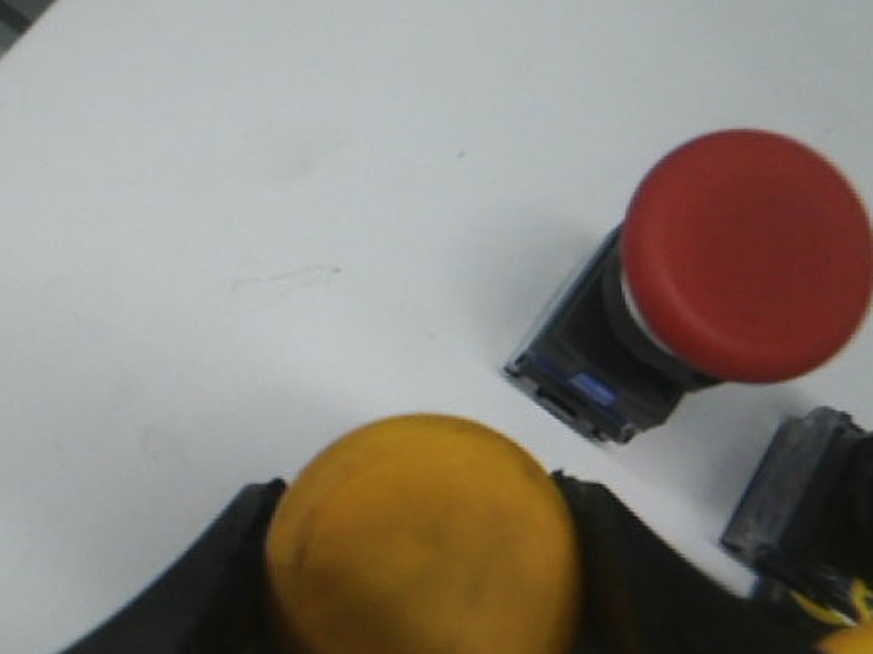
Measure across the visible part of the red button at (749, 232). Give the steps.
Real span ≈ 3.8 cm
Opposite edges: (749, 131), (749, 381)
Apparent span = 381 - 131 = 250 px
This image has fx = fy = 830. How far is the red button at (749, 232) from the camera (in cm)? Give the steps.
Depth = focal length × real span / apparent span = 830 × 3.8 / 250 = 12.6 cm
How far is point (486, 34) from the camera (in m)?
0.208
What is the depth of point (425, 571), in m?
0.099
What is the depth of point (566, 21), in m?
0.212
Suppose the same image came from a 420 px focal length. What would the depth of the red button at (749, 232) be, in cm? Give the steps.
Depth = focal length × real span / apparent span = 420 × 3.8 / 250 = 6.4 cm
